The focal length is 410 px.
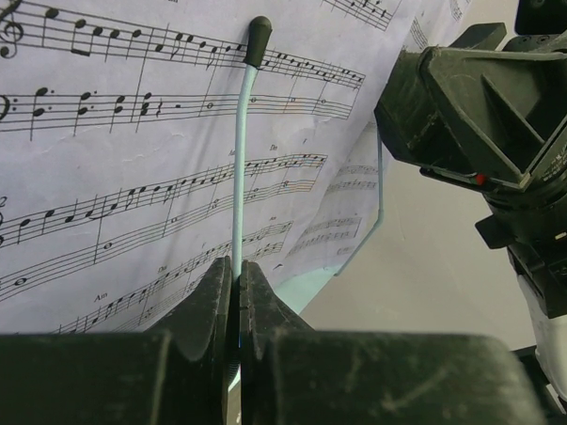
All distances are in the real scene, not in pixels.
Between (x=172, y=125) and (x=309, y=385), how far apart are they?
85 millimetres

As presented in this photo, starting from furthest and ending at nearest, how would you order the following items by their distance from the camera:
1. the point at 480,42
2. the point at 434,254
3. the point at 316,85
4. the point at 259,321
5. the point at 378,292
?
1. the point at 378,292
2. the point at 434,254
3. the point at 480,42
4. the point at 316,85
5. the point at 259,321

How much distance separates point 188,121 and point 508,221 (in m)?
0.26

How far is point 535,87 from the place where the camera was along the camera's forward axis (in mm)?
217

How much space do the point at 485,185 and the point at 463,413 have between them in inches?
8.93

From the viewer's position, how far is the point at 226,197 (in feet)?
0.51

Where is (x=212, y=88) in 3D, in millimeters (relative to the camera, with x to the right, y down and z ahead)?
(-19, -33, 108)

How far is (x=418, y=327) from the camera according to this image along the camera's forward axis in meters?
0.88

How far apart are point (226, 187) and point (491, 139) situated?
136 millimetres

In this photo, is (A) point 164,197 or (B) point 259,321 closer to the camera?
(B) point 259,321

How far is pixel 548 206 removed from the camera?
0.28 metres

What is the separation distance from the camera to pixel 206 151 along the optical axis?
4.84 inches

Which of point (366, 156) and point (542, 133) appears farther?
point (366, 156)

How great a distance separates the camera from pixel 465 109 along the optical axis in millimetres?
194

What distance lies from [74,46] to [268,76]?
0.07 m

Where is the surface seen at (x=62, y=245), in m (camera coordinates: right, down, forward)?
(-0.054, 0.008, 0.093)

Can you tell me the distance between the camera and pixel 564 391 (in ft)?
1.47

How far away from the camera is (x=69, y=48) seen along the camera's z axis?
0.223 feet

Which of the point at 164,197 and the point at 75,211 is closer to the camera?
the point at 75,211

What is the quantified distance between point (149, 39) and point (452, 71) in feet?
0.48

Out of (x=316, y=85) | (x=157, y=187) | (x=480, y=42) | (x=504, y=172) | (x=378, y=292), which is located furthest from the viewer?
(x=378, y=292)

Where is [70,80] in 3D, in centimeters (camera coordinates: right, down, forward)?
(-4.0, -2.5, 7.1)

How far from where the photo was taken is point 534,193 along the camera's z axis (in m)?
0.27
